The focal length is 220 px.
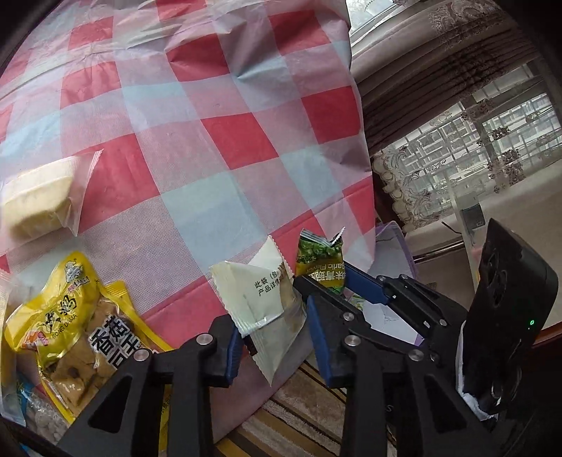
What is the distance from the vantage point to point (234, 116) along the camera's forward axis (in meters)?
0.167

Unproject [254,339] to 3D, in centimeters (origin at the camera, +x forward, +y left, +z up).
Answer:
(9.5, 1.0, -4.5)

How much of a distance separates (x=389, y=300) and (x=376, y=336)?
7.4 centimetres

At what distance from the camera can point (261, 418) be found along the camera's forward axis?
4.09 inches

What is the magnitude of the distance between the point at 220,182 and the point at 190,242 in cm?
4.9

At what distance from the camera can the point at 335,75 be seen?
164mm

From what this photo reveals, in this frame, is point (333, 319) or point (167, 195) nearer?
point (333, 319)

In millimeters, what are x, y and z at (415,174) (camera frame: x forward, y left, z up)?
(1351, -1061, 527)

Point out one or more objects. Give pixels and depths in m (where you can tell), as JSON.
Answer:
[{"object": "gridded window", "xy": [498, 119]}, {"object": "striped brown carpet", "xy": [309, 404], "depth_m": 0.114}]

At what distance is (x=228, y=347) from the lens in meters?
0.078

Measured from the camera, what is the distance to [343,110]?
18.6 centimetres

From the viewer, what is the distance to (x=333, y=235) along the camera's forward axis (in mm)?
199

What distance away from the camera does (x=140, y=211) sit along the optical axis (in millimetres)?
105

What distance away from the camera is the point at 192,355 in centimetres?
6.7

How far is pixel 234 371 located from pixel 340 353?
0.133 feet

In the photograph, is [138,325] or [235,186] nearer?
[138,325]

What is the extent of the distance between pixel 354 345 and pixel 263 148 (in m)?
0.165

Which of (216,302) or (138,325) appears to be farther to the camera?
(216,302)
